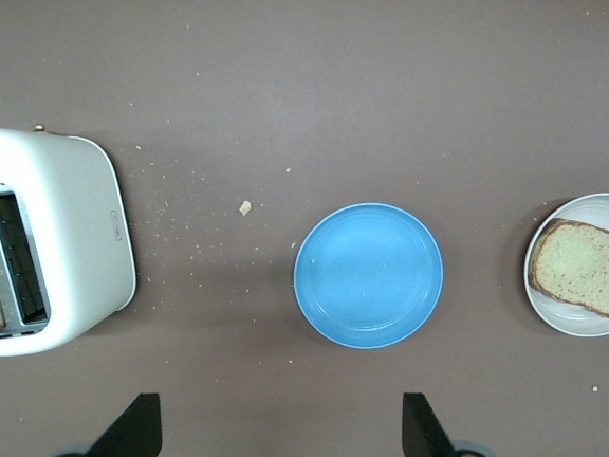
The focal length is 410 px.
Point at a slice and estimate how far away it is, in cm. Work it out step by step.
Position in the image: (584, 262)
Endpoints: (568, 303), (596, 227)
Apparent span = √((596 - 568)² + (303 - 227)²) = 81 px
Real span ≈ 10.9 cm
Distance = focal length · real span / apparent span = 410 · 10.9 / 81 = 55.2 cm
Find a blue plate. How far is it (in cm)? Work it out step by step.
Position in the image: (367, 271)
Endpoints: (294, 276), (442, 276)
Apparent span = 442 - 294 = 148 px
Real span ≈ 19.7 cm
Distance = focal length · real span / apparent span = 410 · 19.7 / 148 = 54.6 cm
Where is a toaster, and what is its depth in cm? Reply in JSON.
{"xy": [43, 192], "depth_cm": 38.3}
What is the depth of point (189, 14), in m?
0.504
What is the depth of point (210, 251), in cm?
55.6
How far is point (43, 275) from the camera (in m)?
0.391
